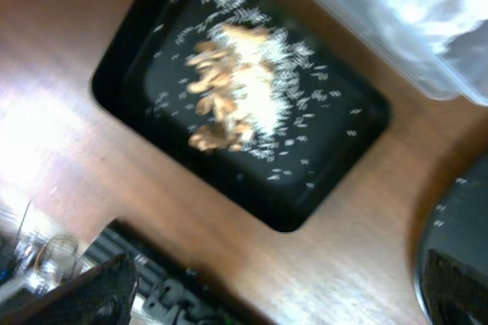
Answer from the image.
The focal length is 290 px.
- If the gripper moves 0.11 m in the direction it points, is it still short of the shallow black tray located at 279,188, or not? Return a boolean.
- True
